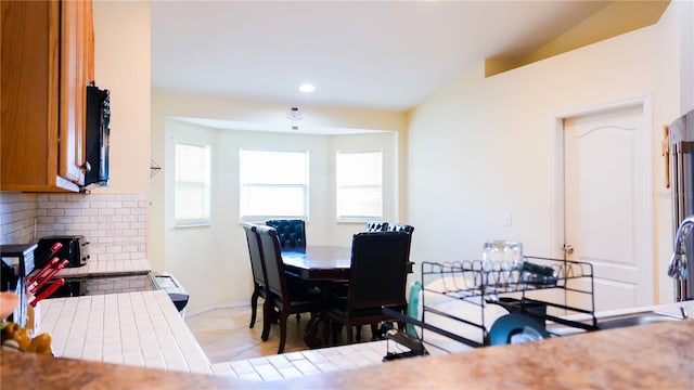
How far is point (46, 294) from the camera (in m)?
1.153
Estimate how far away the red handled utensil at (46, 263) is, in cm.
216.2
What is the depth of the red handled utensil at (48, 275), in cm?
132.1
